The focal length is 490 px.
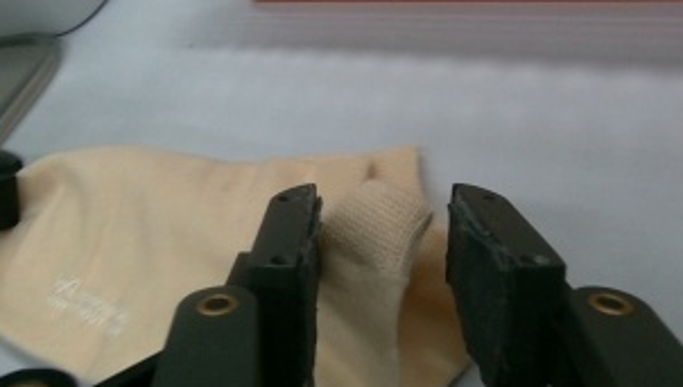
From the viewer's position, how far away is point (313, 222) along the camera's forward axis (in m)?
0.093

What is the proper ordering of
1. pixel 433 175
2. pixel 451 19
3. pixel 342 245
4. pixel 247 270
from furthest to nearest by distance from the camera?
1. pixel 451 19
2. pixel 433 175
3. pixel 342 245
4. pixel 247 270

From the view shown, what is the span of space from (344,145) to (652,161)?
90mm

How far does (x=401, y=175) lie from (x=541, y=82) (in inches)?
2.09

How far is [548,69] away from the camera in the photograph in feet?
0.510

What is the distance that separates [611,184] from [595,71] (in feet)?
0.137

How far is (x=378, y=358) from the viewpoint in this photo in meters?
0.098

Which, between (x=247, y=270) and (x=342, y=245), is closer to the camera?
(x=247, y=270)

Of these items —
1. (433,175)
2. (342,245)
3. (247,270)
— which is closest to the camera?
(247,270)

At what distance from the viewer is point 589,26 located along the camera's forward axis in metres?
0.160

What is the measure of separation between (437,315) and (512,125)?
0.235ft

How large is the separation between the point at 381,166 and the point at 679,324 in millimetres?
86

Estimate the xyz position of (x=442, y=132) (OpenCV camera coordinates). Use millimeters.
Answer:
(32, -19, 156)

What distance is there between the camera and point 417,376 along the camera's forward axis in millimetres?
99

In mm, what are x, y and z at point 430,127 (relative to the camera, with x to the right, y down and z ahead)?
(29, -21, 159)

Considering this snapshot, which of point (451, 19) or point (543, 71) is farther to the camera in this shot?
point (451, 19)

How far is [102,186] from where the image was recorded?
0.184 meters

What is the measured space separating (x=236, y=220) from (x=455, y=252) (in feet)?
0.281

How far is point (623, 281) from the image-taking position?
0.112 metres

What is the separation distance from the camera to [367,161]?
0.156 m

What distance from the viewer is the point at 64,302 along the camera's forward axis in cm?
16.4

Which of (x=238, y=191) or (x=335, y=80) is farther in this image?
(x=335, y=80)

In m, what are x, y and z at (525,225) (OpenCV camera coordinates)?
(0.031, 0.005, 0.082)
